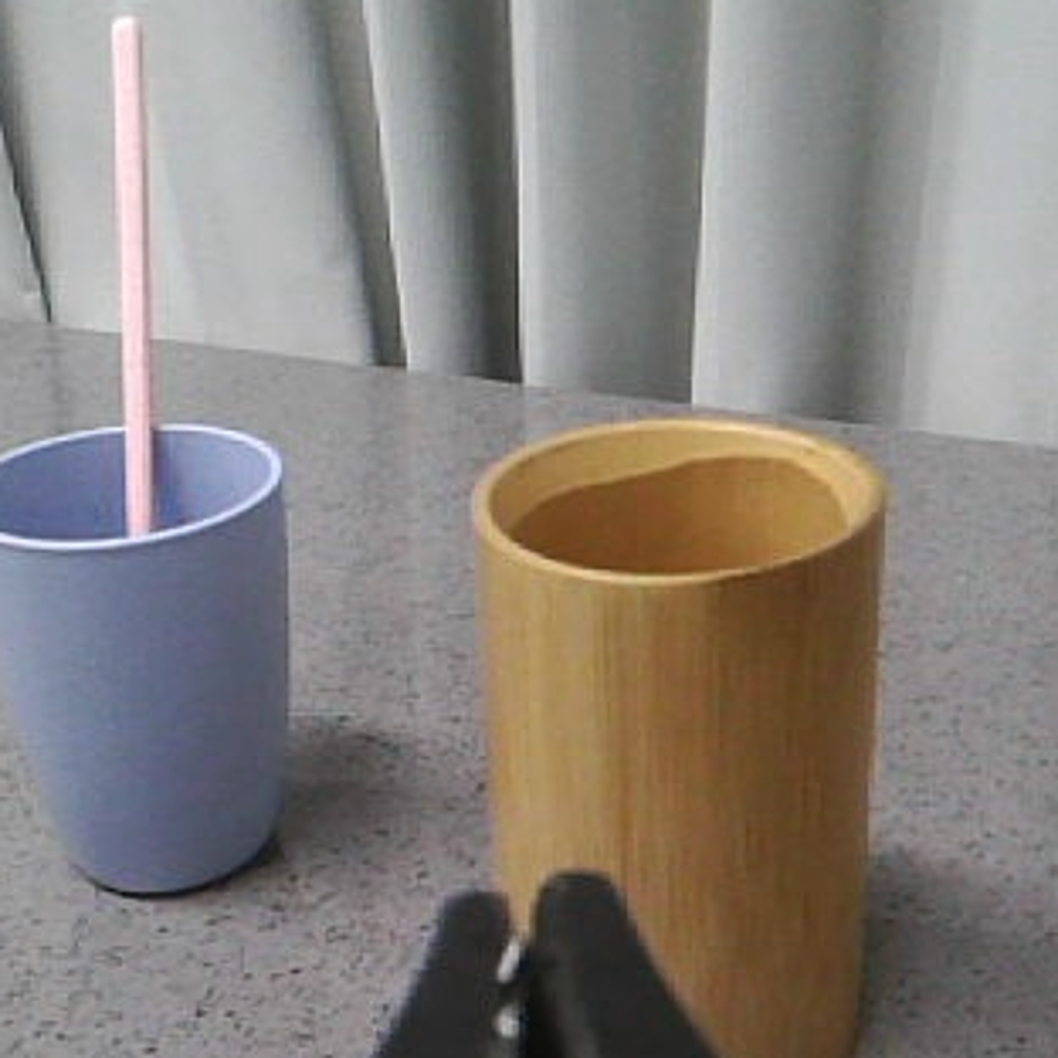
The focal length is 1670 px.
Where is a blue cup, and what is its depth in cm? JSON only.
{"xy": [140, 645], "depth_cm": 38.4}
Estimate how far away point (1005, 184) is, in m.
0.660
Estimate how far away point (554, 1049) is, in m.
0.091
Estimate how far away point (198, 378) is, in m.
0.806
